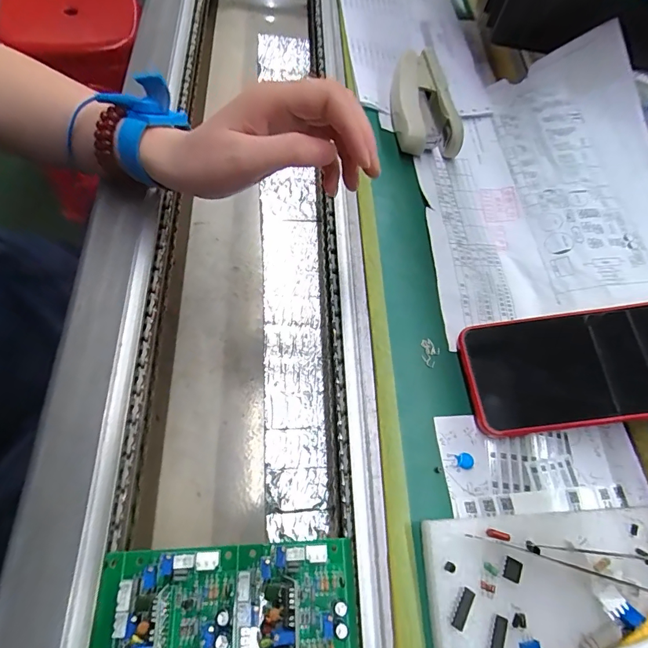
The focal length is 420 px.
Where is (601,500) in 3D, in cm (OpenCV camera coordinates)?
(17.9, 11.3, 26.7)

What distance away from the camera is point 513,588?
0.225 meters

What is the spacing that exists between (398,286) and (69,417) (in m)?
0.237

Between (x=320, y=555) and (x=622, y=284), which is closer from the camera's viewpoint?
(x=320, y=555)

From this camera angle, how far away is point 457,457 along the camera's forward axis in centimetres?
26.4

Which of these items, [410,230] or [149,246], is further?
[410,230]

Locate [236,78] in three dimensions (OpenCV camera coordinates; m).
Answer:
(-0.118, -0.330, 0.560)

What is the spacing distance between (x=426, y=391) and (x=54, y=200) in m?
1.219

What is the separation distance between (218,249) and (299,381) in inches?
6.59

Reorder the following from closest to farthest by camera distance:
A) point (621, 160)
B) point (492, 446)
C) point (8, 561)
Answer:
point (8, 561)
point (492, 446)
point (621, 160)

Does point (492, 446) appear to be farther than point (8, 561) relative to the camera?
Yes

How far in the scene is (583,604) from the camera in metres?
0.226

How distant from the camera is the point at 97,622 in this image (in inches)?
8.36

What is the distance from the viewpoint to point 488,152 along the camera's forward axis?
1.264 feet

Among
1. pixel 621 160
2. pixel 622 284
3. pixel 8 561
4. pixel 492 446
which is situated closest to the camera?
pixel 8 561

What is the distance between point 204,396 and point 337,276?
0.535 ft

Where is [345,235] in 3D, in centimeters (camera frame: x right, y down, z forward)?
(1.7, -7.1, 33.1)

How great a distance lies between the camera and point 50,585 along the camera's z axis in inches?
8.27

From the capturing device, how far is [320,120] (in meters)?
0.231

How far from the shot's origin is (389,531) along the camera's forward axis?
238 mm

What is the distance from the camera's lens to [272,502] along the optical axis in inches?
13.25

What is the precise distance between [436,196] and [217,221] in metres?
0.236

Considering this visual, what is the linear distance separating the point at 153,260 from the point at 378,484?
8.74 inches
